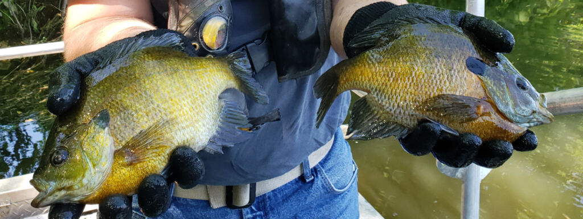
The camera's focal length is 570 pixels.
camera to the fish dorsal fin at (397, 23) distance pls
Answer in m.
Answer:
0.610 m
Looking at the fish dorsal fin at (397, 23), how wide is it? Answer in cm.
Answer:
2.9 cm
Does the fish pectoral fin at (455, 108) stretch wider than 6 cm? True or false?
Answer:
false
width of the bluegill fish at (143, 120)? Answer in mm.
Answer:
121 mm
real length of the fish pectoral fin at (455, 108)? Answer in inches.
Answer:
3.0 in
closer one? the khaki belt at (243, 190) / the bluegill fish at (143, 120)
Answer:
the bluegill fish
